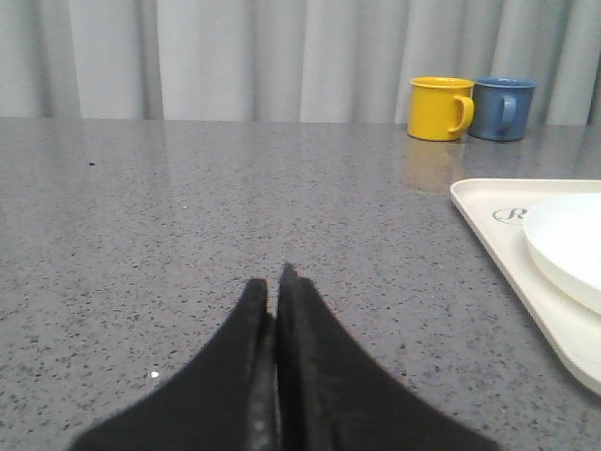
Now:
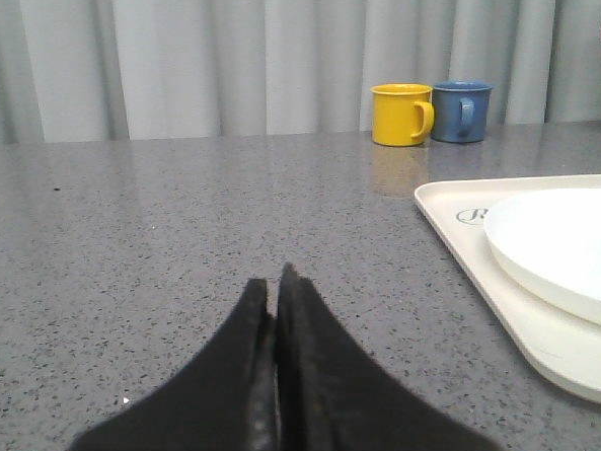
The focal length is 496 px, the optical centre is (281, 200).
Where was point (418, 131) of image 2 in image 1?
[455, 126]
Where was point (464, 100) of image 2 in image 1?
[506, 97]
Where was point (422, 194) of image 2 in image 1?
[458, 190]
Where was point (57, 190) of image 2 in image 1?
[92, 164]
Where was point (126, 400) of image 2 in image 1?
[155, 375]
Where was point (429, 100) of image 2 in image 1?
[469, 95]
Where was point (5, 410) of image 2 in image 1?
[38, 376]
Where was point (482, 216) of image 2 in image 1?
[521, 216]
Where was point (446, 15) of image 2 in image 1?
[492, 8]
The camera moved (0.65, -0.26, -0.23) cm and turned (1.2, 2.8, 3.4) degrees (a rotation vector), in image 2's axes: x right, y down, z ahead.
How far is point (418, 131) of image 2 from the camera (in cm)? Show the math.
Match in image 1: (455, 126)
Lens distortion: small
Without the rotation = (455, 126) rotated by (-1.2, -2.8, -3.4) degrees = (423, 128)
Disparity in x = 423 − 418 = 5 px, too small to triangulate
Estimated depth ≈ 61.7 cm
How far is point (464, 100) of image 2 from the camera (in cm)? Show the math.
Match in image 1: (506, 97)
Lens distortion: small
Without the rotation = (506, 97) rotated by (-1.2, -2.8, -3.4) degrees = (471, 98)
Disparity in x = 471 − 464 = 7 px, too small to triangulate
Estimated depth ≈ 60.7 cm
